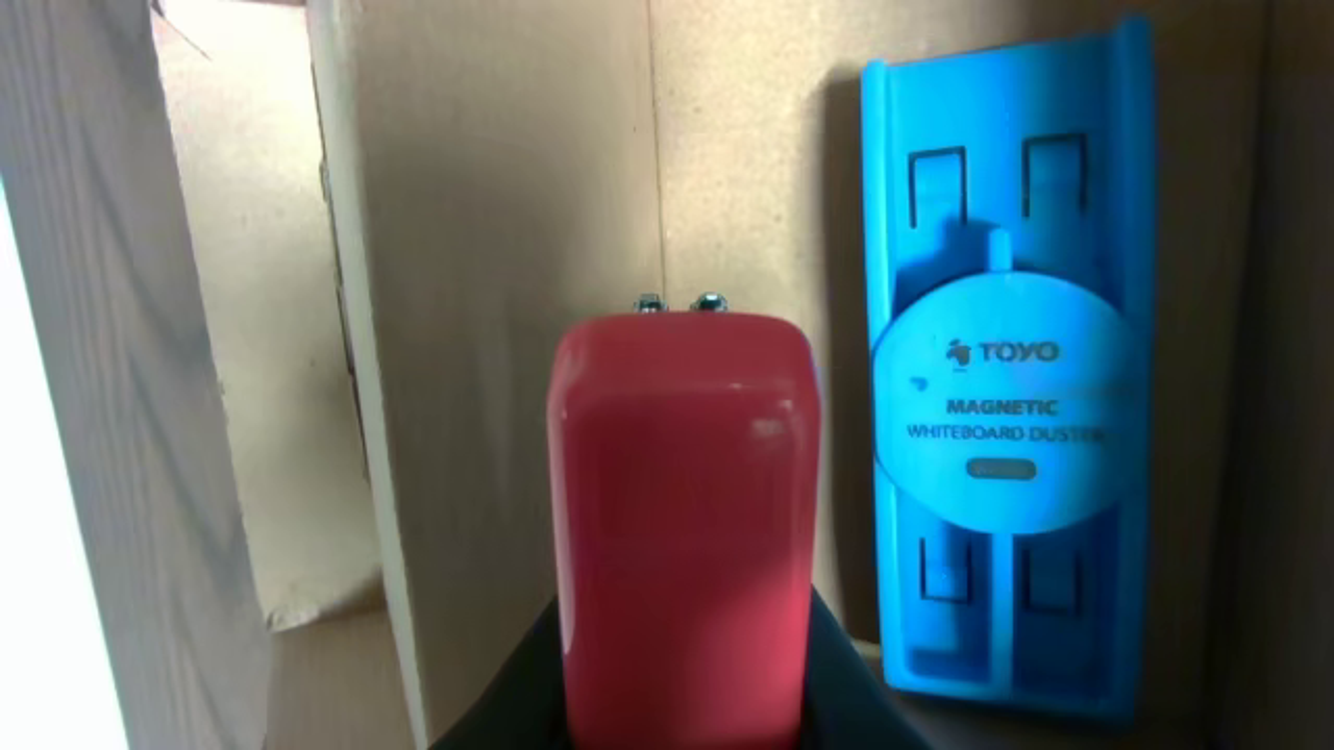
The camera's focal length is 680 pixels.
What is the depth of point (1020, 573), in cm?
14.8
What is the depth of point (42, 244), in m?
0.290
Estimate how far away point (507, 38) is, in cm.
11.9
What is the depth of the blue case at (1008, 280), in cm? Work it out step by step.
Actual span ≈ 14.2 cm
Endpoints: (1008, 48), (1008, 705)
Span in the image = 705 - 48 = 657 px
Depth = focal length · actual span / span in the image = 680 · 14.2 / 657 = 14.7 cm
